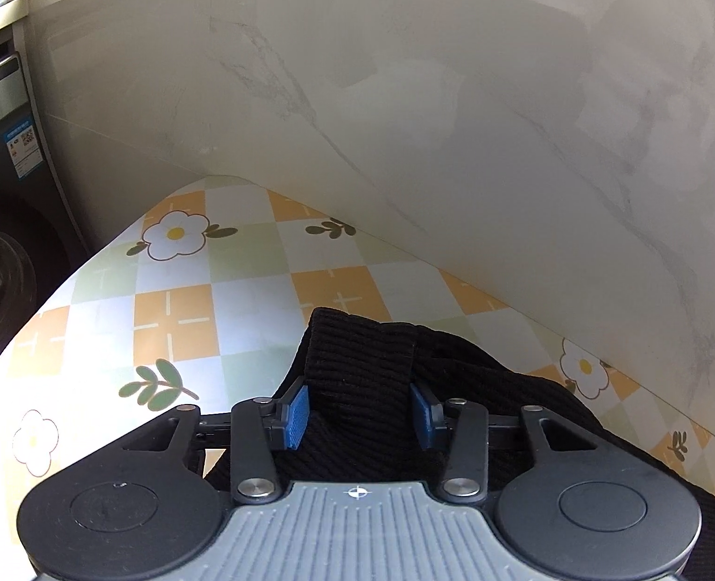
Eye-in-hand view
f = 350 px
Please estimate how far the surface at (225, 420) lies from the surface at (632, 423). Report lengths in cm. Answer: roughly 33 cm
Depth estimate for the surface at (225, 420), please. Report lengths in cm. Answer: Estimated at 9 cm.
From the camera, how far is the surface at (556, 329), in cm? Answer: I'd estimate 26 cm.
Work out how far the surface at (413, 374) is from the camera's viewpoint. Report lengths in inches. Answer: I'd estimate 6 in.
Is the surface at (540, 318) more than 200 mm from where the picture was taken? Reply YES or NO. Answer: YES.
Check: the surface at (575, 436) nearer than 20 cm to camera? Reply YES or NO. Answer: YES.
